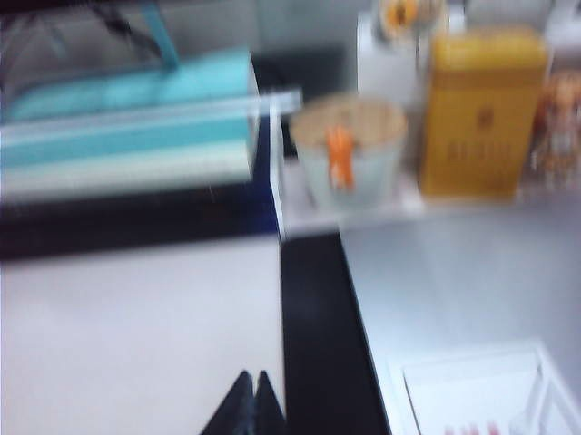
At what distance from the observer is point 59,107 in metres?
0.41

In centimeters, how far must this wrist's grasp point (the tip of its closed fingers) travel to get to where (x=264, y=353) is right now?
19.6

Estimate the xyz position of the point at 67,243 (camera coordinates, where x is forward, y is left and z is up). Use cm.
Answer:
(37.4, 20.6, -2.5)

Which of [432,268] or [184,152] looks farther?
[184,152]

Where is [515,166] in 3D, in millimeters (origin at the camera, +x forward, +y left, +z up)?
(368, -194, 44)

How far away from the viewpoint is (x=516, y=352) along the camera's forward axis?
0.24m

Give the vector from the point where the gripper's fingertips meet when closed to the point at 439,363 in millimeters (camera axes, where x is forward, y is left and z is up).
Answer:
(145, -93, -49)

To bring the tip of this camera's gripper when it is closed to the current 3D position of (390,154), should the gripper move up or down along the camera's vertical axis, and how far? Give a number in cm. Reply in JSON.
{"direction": "up", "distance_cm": 9.0}

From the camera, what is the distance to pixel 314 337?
0.929ft

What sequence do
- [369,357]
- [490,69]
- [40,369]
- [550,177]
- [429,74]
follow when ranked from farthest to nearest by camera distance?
1. [550,177]
2. [429,74]
3. [490,69]
4. [40,369]
5. [369,357]

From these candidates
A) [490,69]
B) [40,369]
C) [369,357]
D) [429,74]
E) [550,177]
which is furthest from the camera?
[550,177]

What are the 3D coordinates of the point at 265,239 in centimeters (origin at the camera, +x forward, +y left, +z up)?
(37.7, 2.8, -2.2)

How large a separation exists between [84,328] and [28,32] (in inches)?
14.79

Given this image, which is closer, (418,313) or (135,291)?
(418,313)

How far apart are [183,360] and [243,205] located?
5.53 inches

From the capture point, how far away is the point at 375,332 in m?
0.26

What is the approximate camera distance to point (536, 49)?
313 millimetres

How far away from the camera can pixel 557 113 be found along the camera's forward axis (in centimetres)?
35.2

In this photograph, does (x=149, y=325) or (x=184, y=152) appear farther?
(x=184, y=152)

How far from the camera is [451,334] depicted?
25.5cm

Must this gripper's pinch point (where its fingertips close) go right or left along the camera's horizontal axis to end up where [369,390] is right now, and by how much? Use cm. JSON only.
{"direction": "right", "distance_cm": 5.3}

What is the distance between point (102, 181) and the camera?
0.37m

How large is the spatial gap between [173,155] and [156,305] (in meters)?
0.13

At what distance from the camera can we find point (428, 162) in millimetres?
380

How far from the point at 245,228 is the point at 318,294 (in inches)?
3.92

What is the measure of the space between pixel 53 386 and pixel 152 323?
7.3 centimetres

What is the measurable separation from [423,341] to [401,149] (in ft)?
0.58
